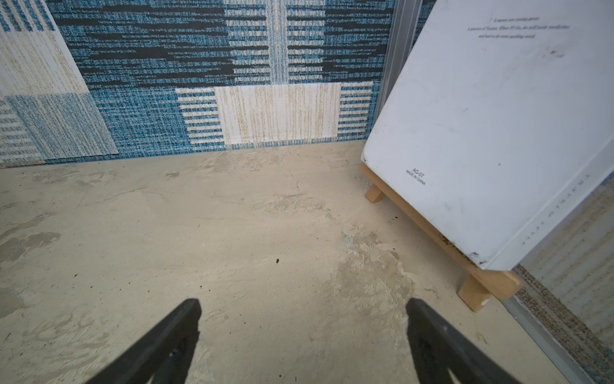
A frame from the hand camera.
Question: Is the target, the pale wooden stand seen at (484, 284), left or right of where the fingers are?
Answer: Right.

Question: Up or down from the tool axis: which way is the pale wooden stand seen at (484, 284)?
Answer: Down.

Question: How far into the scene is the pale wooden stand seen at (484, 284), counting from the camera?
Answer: Approximately 7.0 inches.

